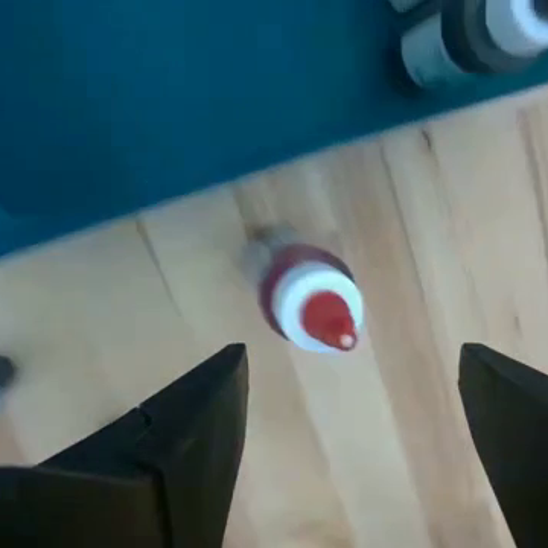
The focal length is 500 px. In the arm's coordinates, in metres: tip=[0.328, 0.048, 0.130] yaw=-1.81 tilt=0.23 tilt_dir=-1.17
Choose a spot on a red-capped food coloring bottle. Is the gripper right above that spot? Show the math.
Red-capped food coloring bottle: at (312, 305)
Where the gripper would land: (316, 306)
Offset right in the image ≈ -0.001 m
Offset up in the image ≈ 0.000 m
Image right, in the arm's axes = (cos(yaw), sin(yaw)) = (cos(-1.81), sin(-1.81)) = (-0.237, -0.972)
Image up, in the arm's axes = (-sin(yaw), cos(yaw)) = (0.972, -0.237)
Move = offset right * image right + offset up * image up = -0.001 * (-0.237, -0.972) + 0.000 * (0.972, -0.237) = (0.000, 0.001) m
Goal = tip + move = (0.328, 0.048) + (0.000, 0.001) = (0.328, 0.049) m
Distance to move = sqrt(0.000^2 + 0.001^2) = 0.001 m
Lined up (within 0.02 m)? 0.001 < 0.02, so yes
